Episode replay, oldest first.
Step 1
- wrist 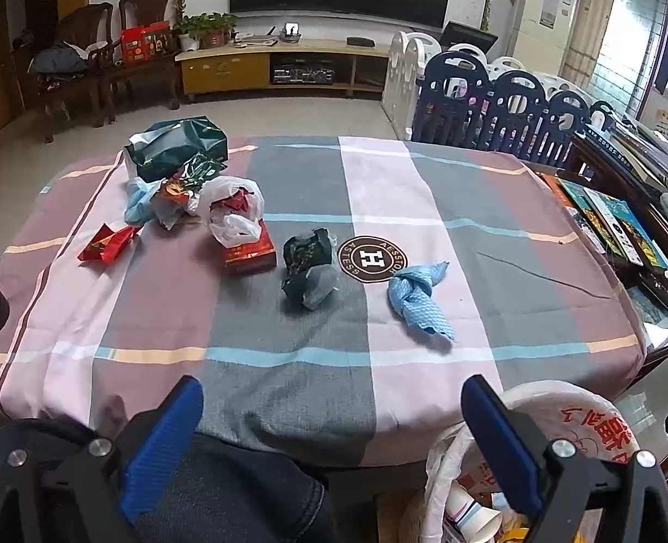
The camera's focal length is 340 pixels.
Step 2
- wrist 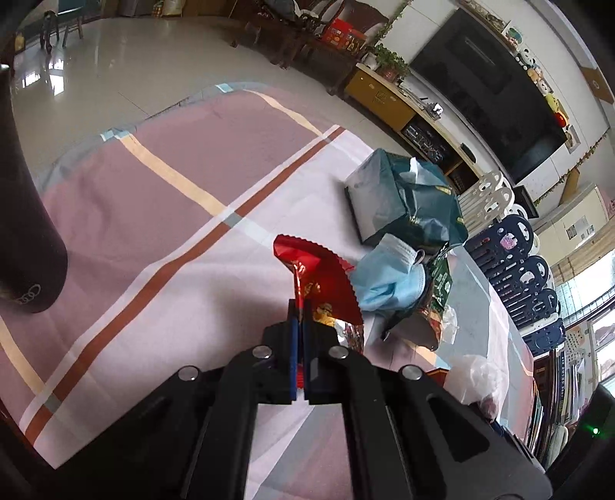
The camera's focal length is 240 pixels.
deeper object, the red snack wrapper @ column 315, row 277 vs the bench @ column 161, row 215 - the bench
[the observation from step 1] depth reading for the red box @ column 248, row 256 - 34.7 cm
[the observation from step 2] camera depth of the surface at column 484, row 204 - 126.6 cm
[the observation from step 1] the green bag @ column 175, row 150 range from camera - 43.8 cm
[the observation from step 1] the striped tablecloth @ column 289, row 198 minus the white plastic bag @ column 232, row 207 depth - 13.2 cm
